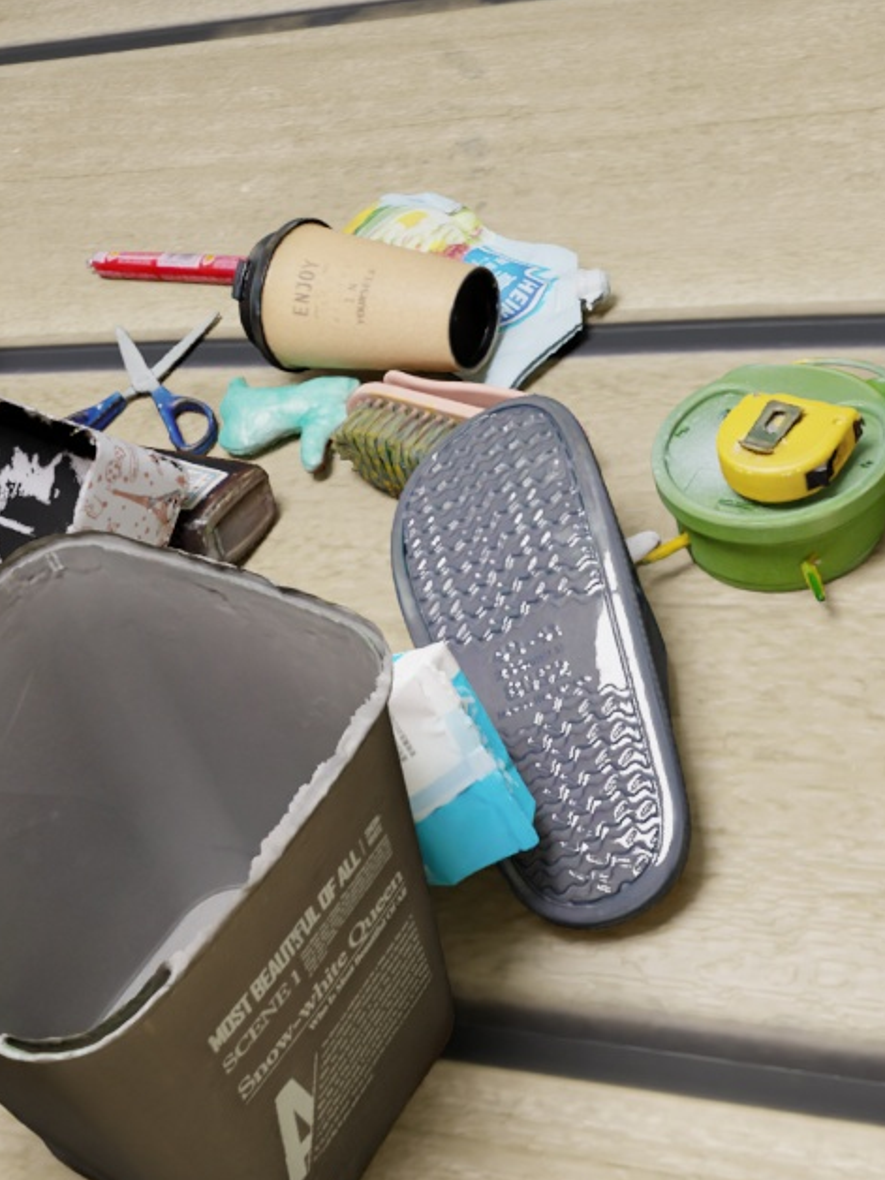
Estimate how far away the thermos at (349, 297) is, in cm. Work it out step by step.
Opposite edges: (232, 292), (499, 304)
Actual span across the view: about 15.6 cm
Span in the image = sqrt((499 - 232)^2 + (304 - 292)^2) = 267 px
Focal length: about 1720 px
Distance from the camera = focal length * actual span / span in the image = 1720 * 15.6 / 267 = 100.5 cm
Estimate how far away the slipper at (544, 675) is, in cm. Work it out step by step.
Opposite edges: (463, 422), (635, 915)
Actual span across the view: about 24.3 cm
Span in the image = sqrt((635 - 463)^2 + (915 - 422)^2) = 522 px
Distance from the camera = focal length * actual span / span in the image = 1720 * 24.3 / 522 = 80.1 cm
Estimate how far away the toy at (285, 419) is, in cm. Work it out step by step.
Opposite edges: (217, 414), (346, 414)
Actual span across the view: about 7.6 cm
Span in the image = 346 - 217 = 129 px
Distance from the camera = focal length * actual span / span in the image = 1720 * 7.6 / 129 = 101.3 cm
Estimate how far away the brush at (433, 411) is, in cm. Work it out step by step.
Opposite edges: (383, 492), (516, 389)
Actual span across the view: about 9.1 cm
Span in the image = sqrt((516 - 383)^2 + (492 - 389)^2) = 168 px
Distance from the camera = focal length * actual span / span in the image = 1720 * 9.1 / 168 = 93.2 cm
